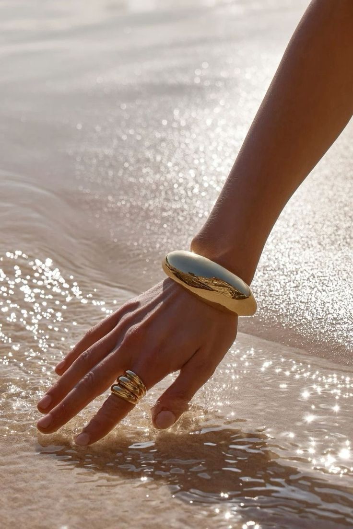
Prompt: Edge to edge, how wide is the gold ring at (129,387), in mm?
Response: roughly 21 mm

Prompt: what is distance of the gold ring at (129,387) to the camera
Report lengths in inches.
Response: Approximately 31.2 in.

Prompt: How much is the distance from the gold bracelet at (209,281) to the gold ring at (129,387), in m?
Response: About 0.098 m.

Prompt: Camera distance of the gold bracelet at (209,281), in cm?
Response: Maybe 80.4 cm.

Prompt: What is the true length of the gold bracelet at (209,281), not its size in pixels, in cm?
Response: I make the gold bracelet at (209,281) about 7.8 cm.

